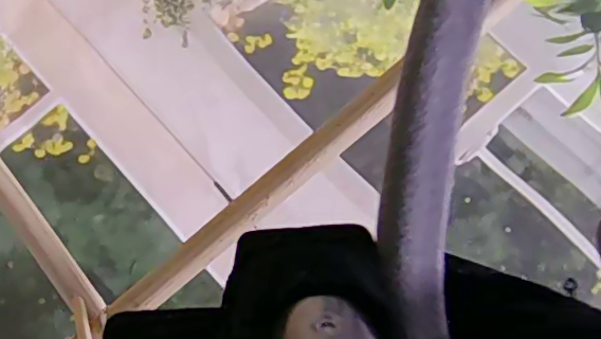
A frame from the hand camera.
Is point x=249, y=53 nearer to the point the photo was taken from than point x=315, y=262? Reply YES or NO.
Answer:
NO
Depth check: is point x=200, y=97 in front of point x=380, y=93 from the camera's point of view? Reply YES or NO.
Answer:
NO
Say the depth of point x=559, y=117.
Answer:
20.4 in
distance from camera to point x=117, y=278?
Answer:
15.1 in
